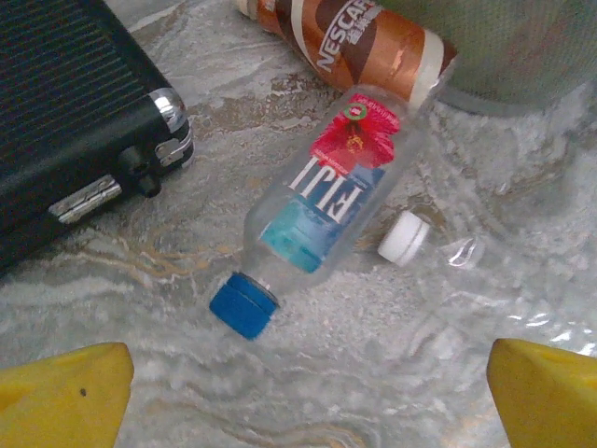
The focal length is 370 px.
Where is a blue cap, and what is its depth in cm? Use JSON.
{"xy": [244, 302], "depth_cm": 17.7}
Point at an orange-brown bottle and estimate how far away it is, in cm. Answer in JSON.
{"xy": [364, 42], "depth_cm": 22.2}
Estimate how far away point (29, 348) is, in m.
0.19
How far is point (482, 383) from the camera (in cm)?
22.6
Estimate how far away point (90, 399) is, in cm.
7.7
